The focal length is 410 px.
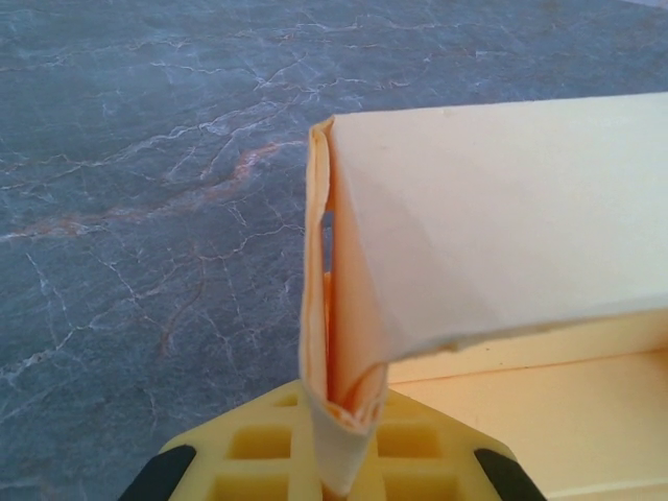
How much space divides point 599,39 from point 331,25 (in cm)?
27.2

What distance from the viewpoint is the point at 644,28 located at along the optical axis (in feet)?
1.379

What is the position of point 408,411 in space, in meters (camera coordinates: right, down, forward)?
(0.015, 0.029, 0.075)

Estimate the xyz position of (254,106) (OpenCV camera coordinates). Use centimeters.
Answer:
(-3.9, -7.5, 21.1)

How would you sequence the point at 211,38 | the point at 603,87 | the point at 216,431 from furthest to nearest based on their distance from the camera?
1. the point at 603,87
2. the point at 211,38
3. the point at 216,431

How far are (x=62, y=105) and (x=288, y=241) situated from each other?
4.74 inches

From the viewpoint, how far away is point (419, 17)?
31.5 centimetres

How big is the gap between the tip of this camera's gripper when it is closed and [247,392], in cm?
4.9

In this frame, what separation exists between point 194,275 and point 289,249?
3.8 cm

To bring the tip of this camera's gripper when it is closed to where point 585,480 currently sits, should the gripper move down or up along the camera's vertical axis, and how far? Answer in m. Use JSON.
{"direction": "down", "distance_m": 0.034}

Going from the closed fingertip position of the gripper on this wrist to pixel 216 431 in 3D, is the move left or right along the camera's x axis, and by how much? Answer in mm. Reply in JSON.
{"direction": "left", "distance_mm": 20}

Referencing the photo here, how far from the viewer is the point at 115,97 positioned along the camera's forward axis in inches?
7.59

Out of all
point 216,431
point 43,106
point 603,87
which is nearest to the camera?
point 216,431

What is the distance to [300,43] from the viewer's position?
0.255 metres

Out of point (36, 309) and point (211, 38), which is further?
point (211, 38)

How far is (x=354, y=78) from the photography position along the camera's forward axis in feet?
0.809

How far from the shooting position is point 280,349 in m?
0.144

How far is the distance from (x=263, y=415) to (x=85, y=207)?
126 millimetres

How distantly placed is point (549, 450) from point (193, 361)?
4.54 inches

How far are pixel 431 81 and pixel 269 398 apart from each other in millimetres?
244

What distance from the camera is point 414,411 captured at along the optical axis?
75mm

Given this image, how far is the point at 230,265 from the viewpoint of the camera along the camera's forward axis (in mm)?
157

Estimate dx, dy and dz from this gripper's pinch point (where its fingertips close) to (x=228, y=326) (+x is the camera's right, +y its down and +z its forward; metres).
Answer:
(-0.037, -0.009, 0.050)

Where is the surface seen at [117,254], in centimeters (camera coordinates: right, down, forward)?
(-7.7, 0.1, 14.9)

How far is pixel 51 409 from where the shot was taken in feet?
0.387

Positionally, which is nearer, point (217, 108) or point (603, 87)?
point (217, 108)
